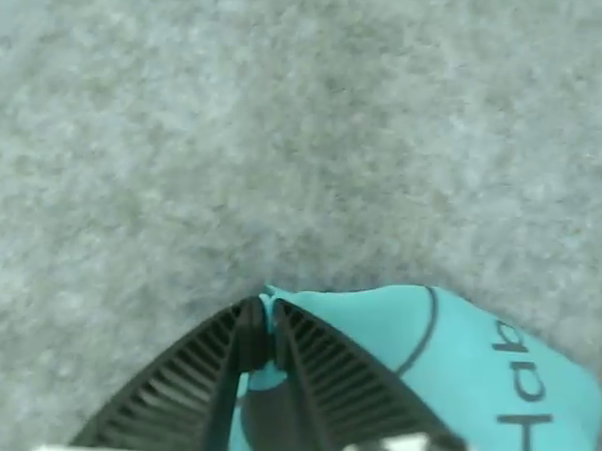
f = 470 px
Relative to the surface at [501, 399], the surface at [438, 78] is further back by 32 mm.
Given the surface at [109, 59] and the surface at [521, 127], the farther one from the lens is the surface at [521, 127].
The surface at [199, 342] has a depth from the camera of 107 mm.
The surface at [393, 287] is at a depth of 152 mm.
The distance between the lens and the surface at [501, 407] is 145 mm.
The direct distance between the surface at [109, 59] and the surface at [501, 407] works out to 157 mm.
